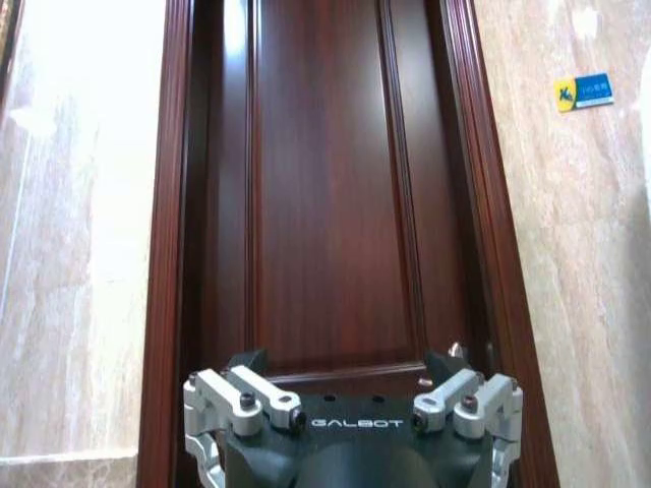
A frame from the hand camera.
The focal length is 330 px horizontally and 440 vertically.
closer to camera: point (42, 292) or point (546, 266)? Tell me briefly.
Point (546, 266) is nearer.
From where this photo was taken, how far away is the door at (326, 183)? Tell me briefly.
92.0 cm.
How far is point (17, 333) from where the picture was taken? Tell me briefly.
Point (17, 333) sits about 81.5 cm away.
